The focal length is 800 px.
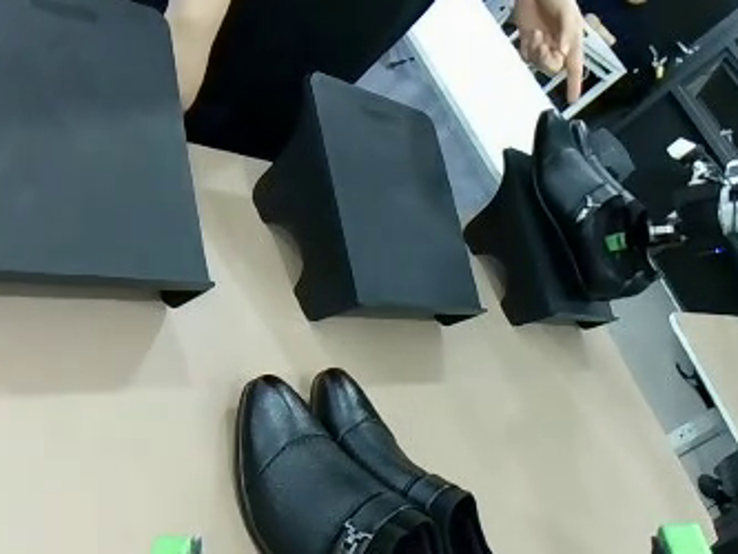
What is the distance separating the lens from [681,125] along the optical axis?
15.553ft

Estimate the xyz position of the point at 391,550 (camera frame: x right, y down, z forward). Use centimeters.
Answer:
(1.3, 17.9, 50.5)

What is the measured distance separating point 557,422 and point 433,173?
0.350 m

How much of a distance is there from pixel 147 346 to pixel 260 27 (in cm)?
40.1

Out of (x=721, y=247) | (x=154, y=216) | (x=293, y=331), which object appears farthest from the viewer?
(x=721, y=247)

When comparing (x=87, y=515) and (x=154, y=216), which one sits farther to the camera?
(x=154, y=216)

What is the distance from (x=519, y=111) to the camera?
1689 mm

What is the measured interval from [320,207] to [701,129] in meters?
4.506

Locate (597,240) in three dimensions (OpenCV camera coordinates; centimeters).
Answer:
(29.9, -5.0, 102.9)

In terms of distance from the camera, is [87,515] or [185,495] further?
[185,495]

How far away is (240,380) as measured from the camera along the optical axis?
0.643 meters

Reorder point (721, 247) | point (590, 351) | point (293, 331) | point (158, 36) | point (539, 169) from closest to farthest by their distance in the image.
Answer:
1. point (158, 36)
2. point (293, 331)
3. point (721, 247)
4. point (539, 169)
5. point (590, 351)

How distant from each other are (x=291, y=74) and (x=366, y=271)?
278 mm

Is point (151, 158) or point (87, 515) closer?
point (87, 515)

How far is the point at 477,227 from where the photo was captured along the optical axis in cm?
110.9

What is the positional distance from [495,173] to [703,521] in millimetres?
682

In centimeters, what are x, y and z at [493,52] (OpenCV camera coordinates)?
(28.9, -53.9, 185.4)

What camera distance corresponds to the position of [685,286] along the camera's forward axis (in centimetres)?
485.7

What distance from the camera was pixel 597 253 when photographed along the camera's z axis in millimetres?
1028

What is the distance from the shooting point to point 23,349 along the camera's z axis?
20.09 inches

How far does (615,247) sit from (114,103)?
69.7cm

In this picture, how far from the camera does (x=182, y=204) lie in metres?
0.593

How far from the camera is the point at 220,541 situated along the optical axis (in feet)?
1.744
